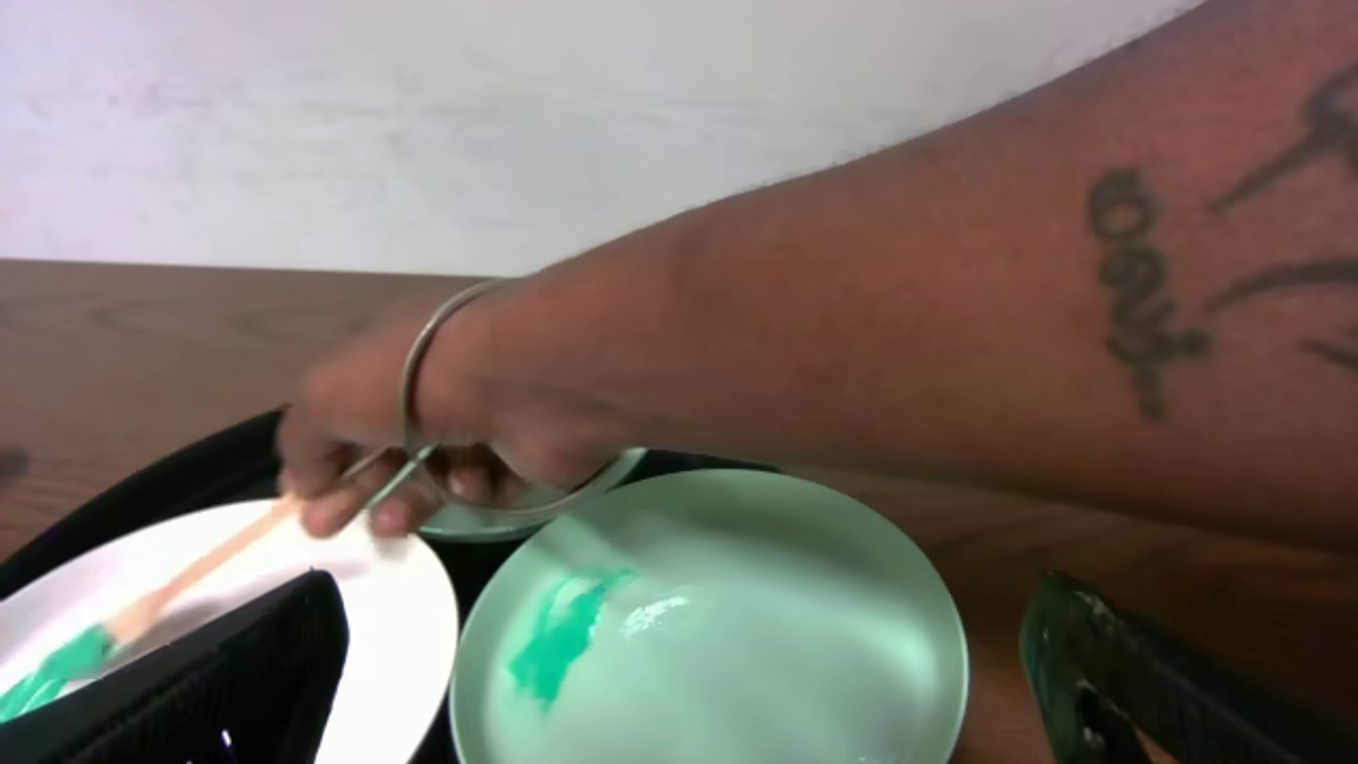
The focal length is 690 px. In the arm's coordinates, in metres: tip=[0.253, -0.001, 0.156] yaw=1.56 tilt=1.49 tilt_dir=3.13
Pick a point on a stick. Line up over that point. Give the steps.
Stick: pixel (202, 571)
Where the gripper would land: below the picture
Gap right in the picture ≈ -0.202 m
Gap up in the picture ≈ 0.149 m
Picture right, in the arm's axes = (cos(yaw), sin(yaw)) = (cos(1.56), sin(1.56)) = (0.011, 1.000)
Picture up, in the arm's axes = (-sin(yaw), cos(yaw)) = (-1.000, 0.011)
Move = gap right × picture right + gap up × picture up = -0.202 × (0.011, 1.000) + 0.149 × (-1.000, 0.011) = (-0.151, -0.200) m
Target = tip + move = (0.253, -0.001) + (-0.151, -0.200) = (0.102, -0.201) m
Distance to move = √((-0.151)² + (-0.200)²) = 0.251 m
Already lined up (within 0.02 m)? 0.251 ≥ 0.02, so no
